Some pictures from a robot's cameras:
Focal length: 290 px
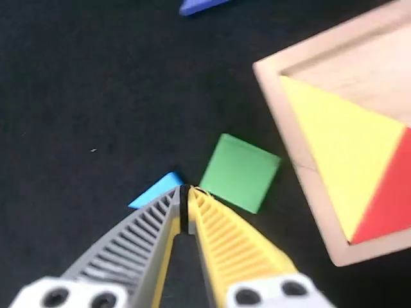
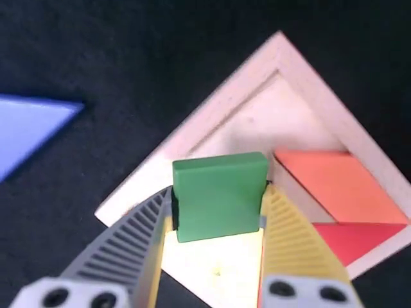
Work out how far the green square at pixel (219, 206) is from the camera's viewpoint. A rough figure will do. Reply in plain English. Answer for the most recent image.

From the lens, the green square at pixel (219, 206) is about 5 inches away.

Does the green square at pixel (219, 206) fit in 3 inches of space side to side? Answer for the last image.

yes

